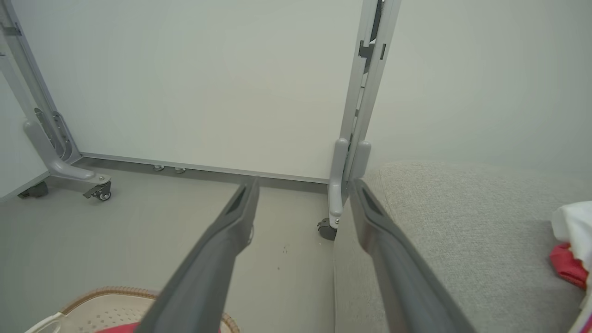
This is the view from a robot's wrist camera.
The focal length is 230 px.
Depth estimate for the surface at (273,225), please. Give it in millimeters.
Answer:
687 millimeters.
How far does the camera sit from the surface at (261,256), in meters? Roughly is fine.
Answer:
0.60 meters.
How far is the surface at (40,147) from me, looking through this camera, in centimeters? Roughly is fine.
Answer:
66 centimeters.
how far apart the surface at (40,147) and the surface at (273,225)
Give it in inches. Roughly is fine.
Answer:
30 inches.
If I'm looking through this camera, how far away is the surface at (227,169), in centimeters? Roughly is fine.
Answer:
80 centimeters.
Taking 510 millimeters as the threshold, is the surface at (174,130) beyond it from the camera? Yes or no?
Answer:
Yes.
